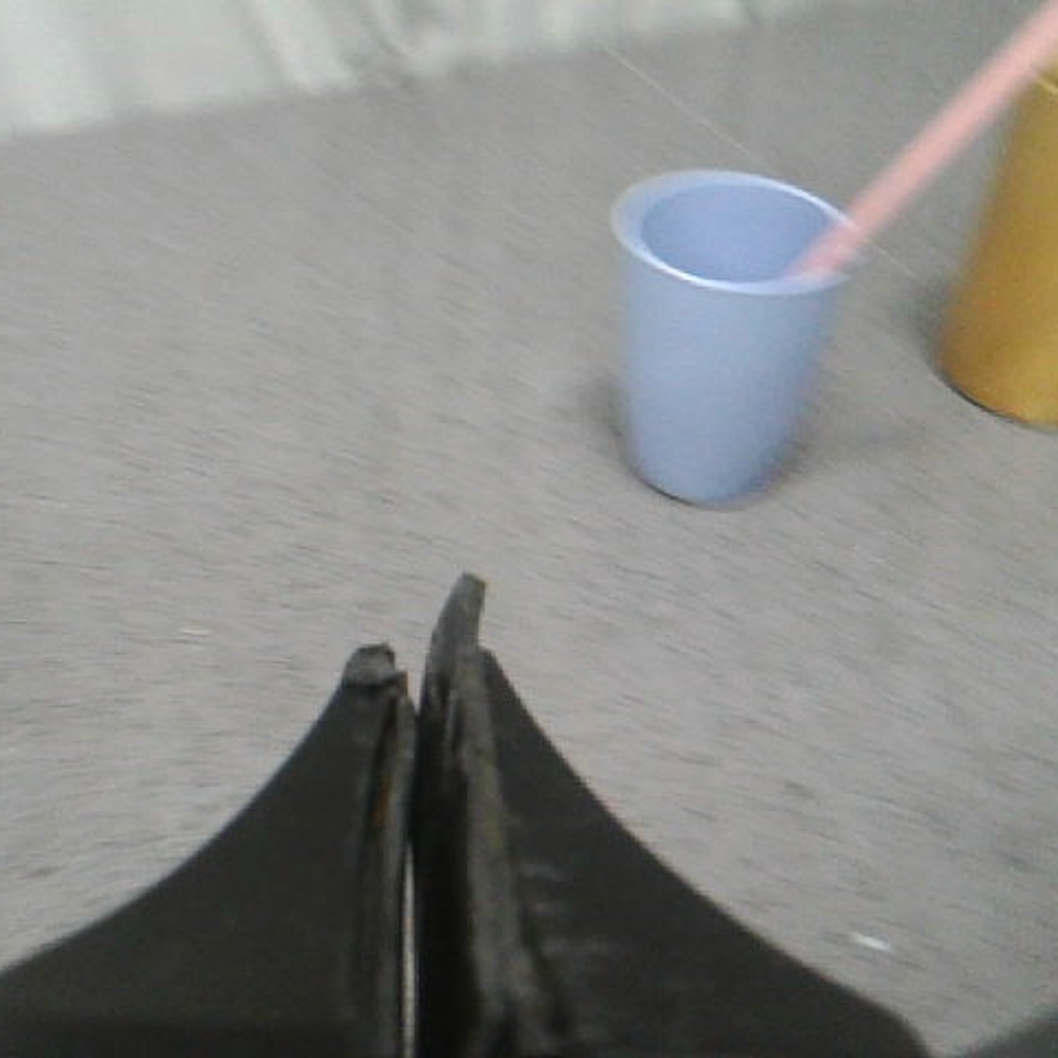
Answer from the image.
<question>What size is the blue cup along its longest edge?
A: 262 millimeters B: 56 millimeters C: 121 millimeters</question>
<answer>C</answer>
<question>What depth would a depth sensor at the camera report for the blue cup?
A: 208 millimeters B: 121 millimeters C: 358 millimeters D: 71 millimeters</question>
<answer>C</answer>
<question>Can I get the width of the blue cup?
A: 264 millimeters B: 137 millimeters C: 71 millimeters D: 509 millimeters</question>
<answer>C</answer>
